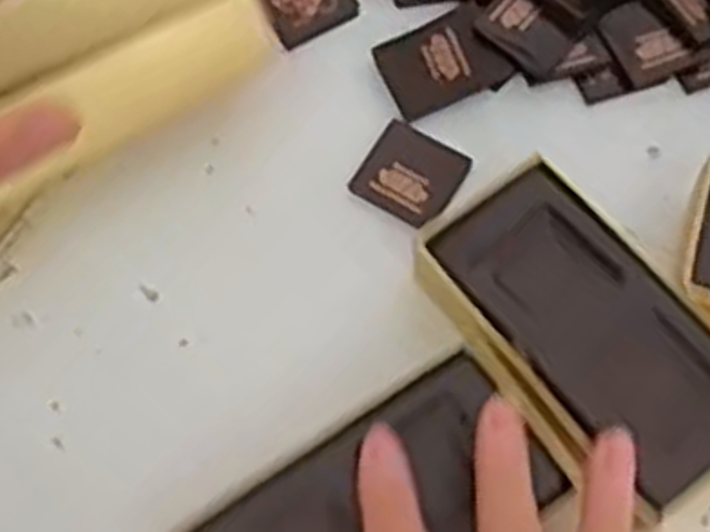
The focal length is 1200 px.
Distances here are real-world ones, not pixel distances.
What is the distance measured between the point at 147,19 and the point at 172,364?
118mm

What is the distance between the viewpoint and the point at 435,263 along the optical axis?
1.304 ft

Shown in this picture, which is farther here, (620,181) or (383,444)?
(620,181)

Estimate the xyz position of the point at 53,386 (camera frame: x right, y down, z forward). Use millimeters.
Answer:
(-103, 41, 406)

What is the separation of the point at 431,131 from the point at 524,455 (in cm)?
13.8

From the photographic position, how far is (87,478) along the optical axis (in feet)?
1.285

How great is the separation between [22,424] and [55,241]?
68mm

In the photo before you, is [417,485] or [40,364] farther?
[40,364]

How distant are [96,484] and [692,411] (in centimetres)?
18.8

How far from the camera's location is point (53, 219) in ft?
1.416

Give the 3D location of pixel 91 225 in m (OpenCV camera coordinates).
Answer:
(-0.096, -0.015, 0.432)

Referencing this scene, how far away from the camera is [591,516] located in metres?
0.354

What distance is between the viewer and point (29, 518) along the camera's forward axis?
38.5 cm

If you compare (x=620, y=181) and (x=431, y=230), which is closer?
(x=431, y=230)

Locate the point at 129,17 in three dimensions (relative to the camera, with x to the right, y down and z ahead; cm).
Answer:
(-7.5, -8.3, 39.2)

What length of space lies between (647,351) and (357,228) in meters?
0.108

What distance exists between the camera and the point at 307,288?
1.375ft

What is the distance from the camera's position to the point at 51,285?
423mm

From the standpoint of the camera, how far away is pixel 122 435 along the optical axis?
0.400m

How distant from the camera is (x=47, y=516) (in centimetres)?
38.5

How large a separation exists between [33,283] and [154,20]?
0.104 m
